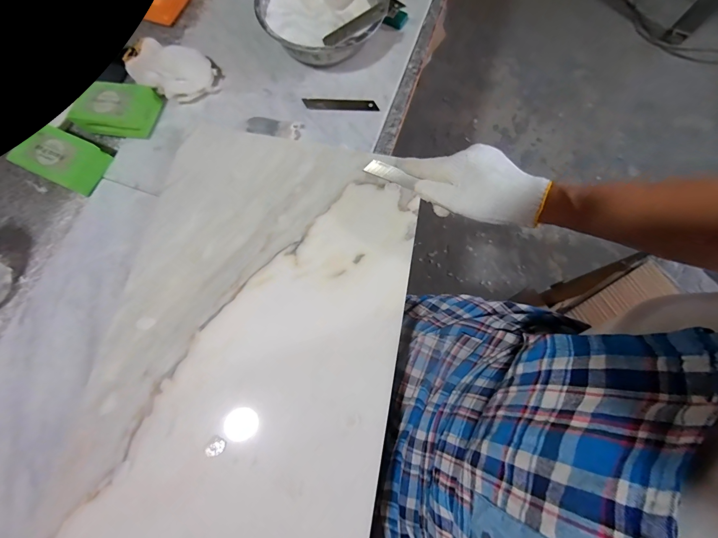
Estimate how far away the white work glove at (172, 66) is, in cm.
42.9
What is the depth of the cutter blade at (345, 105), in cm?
43.1
